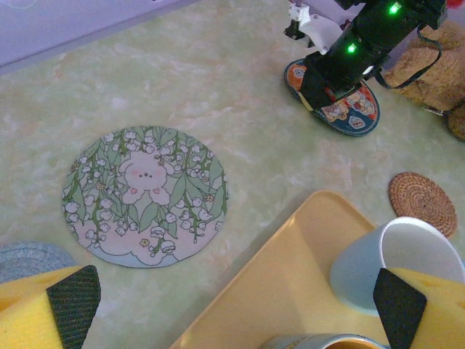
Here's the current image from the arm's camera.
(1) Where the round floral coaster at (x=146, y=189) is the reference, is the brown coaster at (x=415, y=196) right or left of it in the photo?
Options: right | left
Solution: right
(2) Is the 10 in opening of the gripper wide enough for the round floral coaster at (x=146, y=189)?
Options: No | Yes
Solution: Yes
